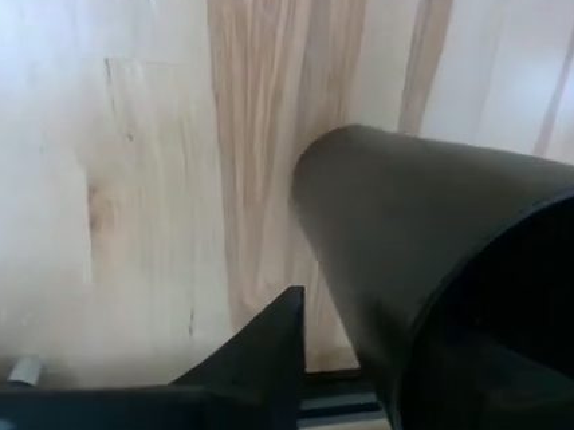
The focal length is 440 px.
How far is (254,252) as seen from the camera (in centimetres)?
20.2

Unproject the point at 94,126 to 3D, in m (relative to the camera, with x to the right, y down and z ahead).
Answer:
(-0.074, -0.034, 0.170)

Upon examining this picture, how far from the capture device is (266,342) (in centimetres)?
7.3

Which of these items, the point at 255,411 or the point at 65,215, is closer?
the point at 255,411

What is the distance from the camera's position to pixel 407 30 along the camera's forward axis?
0.19 m

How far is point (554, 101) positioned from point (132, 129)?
20.1 cm

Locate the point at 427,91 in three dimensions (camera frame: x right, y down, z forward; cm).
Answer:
(6.4, -5.6, 19.7)

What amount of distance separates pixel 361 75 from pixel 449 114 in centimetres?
4.9

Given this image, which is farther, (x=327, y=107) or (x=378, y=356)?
(x=327, y=107)

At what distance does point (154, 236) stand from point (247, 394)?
146 mm

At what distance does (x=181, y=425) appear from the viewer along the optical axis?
1.39 inches

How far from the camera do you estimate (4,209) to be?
0.17 m

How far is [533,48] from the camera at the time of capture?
202 millimetres

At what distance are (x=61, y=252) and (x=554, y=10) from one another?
0.24 meters

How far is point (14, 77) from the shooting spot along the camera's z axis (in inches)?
6.25

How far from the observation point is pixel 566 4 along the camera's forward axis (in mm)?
199

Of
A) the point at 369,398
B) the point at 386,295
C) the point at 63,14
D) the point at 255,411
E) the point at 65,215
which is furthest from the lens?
the point at 369,398

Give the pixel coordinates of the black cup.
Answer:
[471, 291]
